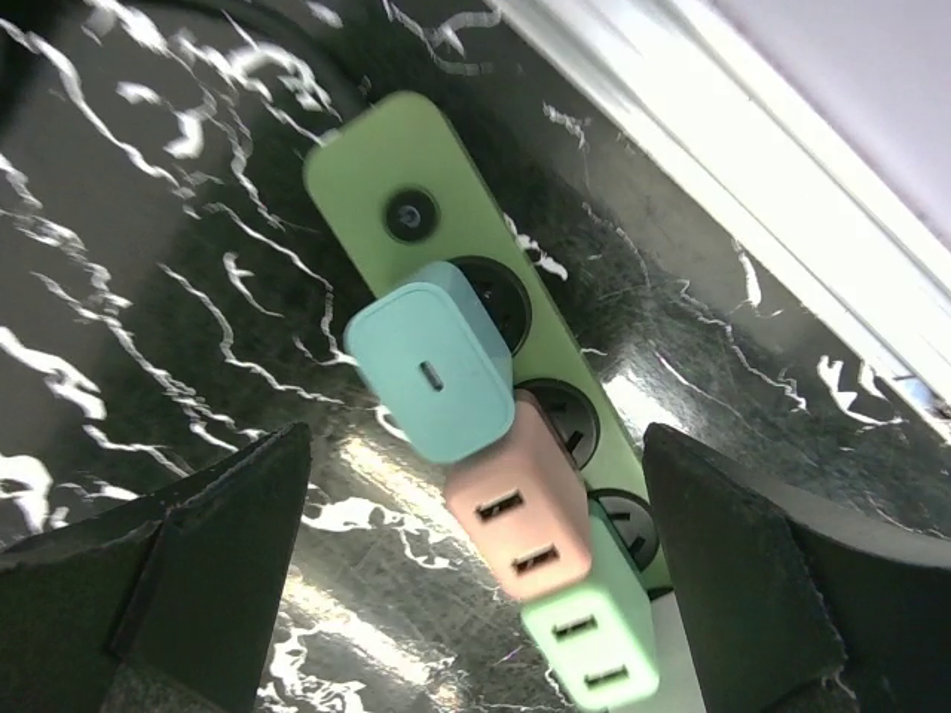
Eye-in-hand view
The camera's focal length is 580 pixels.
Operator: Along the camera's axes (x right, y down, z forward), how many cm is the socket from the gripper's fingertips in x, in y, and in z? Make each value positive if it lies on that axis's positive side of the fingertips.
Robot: (-2.5, -7.7, 1.9)
